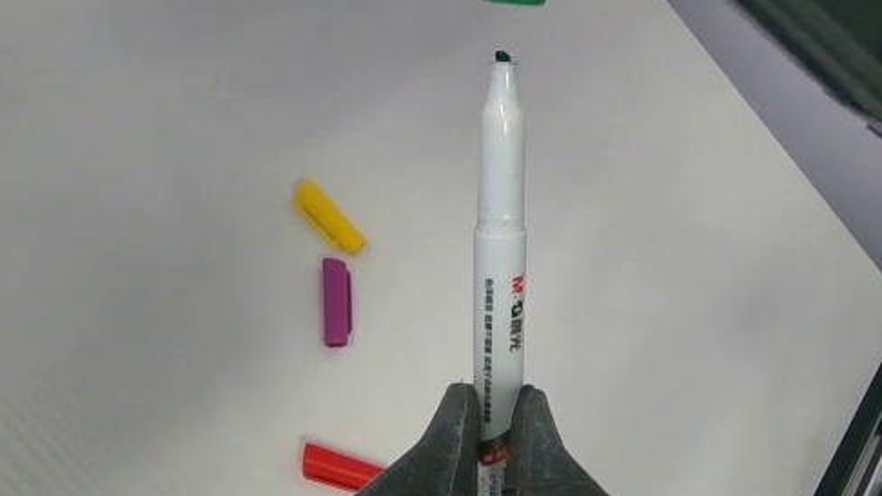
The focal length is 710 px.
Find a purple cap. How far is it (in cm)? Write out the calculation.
Location: (336, 275)
Opposite edges: (335, 258), (338, 345)
Size in pixels = √((338 − 335)² + (345 − 258)²) = 87 px
Real size ≈ 4.2 cm
Distance = focal length × real size / size in pixels = 710 × 4.2 / 87 = 34.3 cm
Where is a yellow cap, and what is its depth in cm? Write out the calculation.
Location: (311, 202)
Opposite edges: (298, 186), (356, 251)
Size in pixels = √((356 − 298)² + (251 − 186)²) = 87 px
Real size ≈ 4.2 cm
Distance = focal length × real size / size in pixels = 710 × 4.2 / 87 = 34.3 cm
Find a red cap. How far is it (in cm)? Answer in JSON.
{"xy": [323, 466], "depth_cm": 30.8}
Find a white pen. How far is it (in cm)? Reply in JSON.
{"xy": [501, 238], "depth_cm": 12.7}
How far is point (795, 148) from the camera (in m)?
0.593
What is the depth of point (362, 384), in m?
0.335
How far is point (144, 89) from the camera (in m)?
0.326
